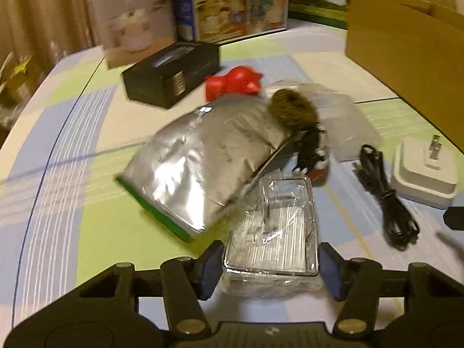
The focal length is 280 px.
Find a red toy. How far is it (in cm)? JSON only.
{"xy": [241, 79], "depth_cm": 29.9}
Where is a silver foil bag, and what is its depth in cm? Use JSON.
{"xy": [206, 159], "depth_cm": 18.5}
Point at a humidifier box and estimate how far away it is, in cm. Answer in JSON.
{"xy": [159, 81], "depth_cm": 29.1}
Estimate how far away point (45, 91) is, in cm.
38.3
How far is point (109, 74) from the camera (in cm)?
40.6
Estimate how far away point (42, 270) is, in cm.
16.3
